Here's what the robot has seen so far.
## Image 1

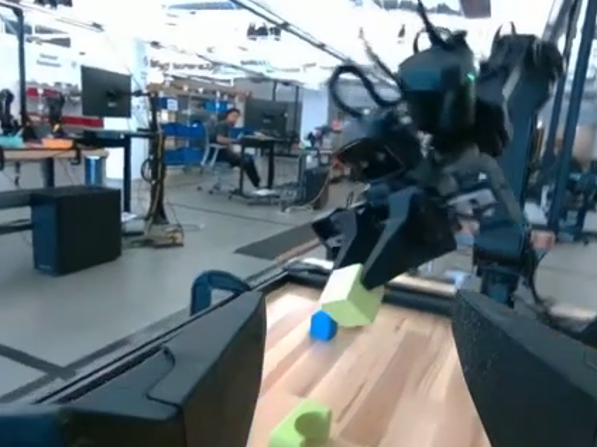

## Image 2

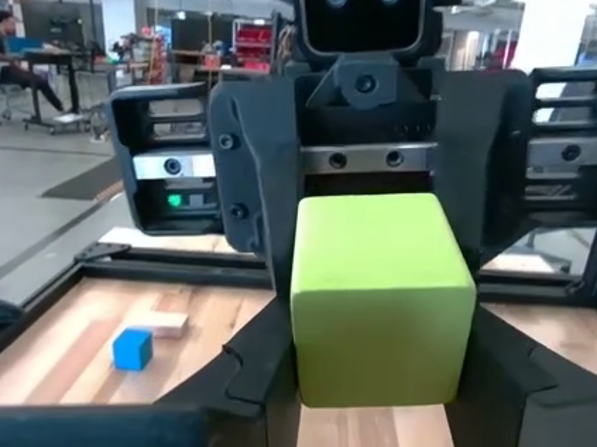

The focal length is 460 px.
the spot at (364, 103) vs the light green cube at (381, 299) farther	The spot at (364, 103).
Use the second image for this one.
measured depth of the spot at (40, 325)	544 millimetres.
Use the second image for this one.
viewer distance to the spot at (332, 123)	164 millimetres.
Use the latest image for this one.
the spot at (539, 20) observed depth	4007 millimetres.
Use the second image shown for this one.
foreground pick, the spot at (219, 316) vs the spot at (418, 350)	The spot at (418, 350).
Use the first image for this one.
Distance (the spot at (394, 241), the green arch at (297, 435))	186 millimetres.
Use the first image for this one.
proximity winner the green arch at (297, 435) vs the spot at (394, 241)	The spot at (394, 241).
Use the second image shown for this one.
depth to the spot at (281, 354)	74 millimetres.
